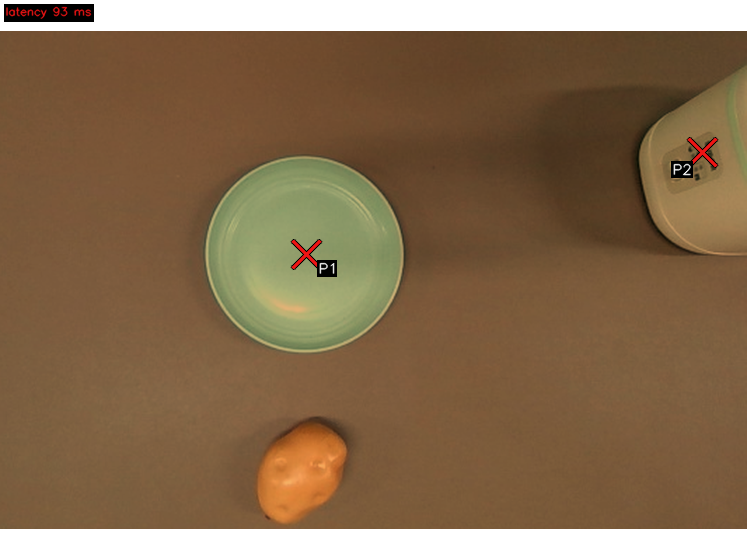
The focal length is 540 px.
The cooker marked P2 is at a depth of 48.5 cm.
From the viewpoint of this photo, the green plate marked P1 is 55.8 cm away.
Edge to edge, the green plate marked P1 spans 20.2 cm.
